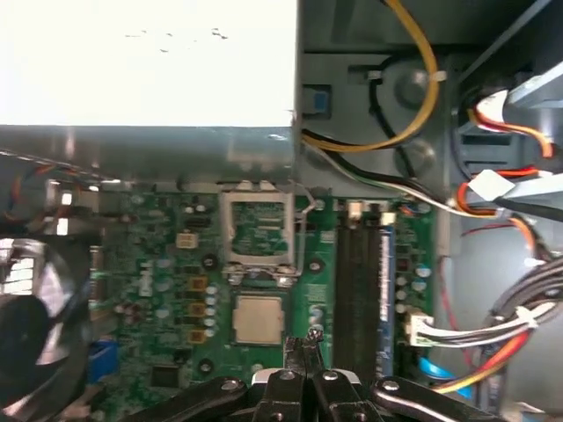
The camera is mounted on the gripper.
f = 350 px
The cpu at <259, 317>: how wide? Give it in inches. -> Somewhere near 1.4 in.
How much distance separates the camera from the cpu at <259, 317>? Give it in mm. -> About 240 mm from the camera.
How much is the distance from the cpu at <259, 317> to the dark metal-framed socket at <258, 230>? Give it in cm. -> Best guess: 6.0 cm.
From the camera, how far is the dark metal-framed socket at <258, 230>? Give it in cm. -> About 24.9 cm from the camera.
